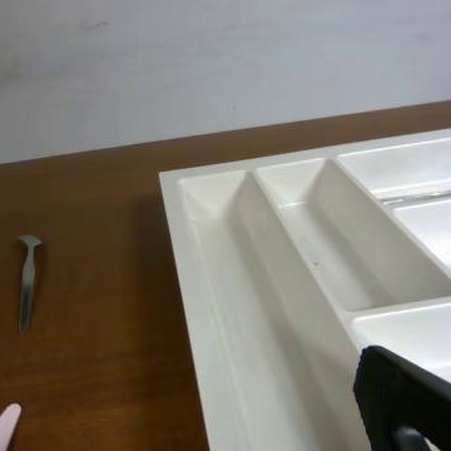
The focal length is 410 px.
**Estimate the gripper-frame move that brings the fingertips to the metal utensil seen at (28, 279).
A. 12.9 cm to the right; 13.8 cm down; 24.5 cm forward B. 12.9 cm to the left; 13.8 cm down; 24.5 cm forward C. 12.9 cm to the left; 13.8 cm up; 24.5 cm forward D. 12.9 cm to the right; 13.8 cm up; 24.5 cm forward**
B.

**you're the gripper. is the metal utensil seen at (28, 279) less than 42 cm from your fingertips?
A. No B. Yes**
B.

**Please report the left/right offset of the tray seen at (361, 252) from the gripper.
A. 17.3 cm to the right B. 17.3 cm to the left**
A.

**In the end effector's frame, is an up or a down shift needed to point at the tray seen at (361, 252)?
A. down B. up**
A.

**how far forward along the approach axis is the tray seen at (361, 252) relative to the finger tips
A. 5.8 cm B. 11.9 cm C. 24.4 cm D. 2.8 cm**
C.

